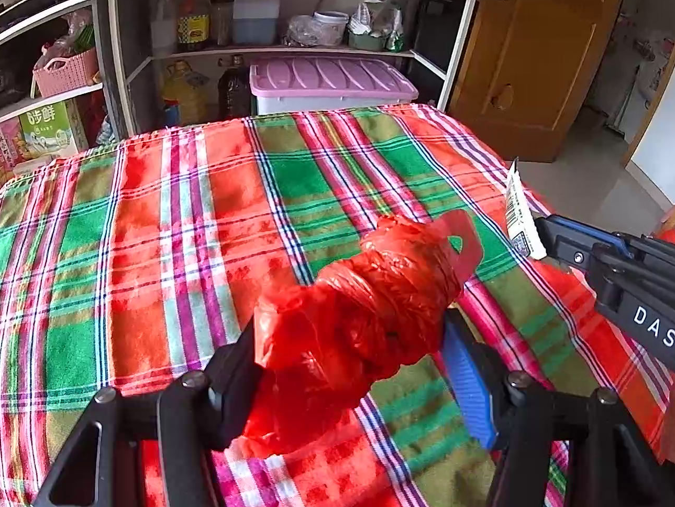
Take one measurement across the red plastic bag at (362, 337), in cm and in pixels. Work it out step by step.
Real size ≈ 4.0 cm
Edge pixels: (317, 276), (391, 375)
Size in pixels = √((391 - 317)² + (375 - 276)²) = 124 px
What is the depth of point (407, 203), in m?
0.255
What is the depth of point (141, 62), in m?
0.745
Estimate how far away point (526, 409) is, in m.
0.059
